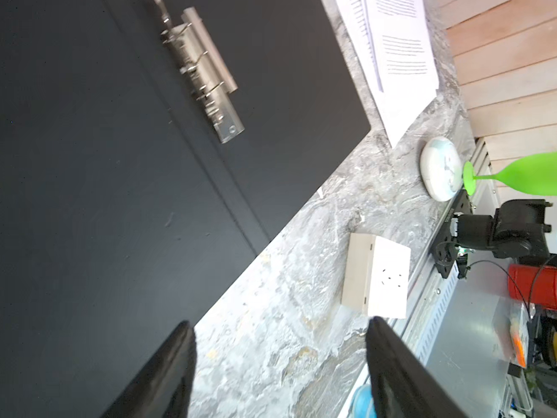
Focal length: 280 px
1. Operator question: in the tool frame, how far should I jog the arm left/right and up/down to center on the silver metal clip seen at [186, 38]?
Left: 0.075 m, up: 0.075 m.
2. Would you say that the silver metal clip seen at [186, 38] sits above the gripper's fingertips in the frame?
Yes.
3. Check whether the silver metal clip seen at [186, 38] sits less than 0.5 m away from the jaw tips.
Yes.
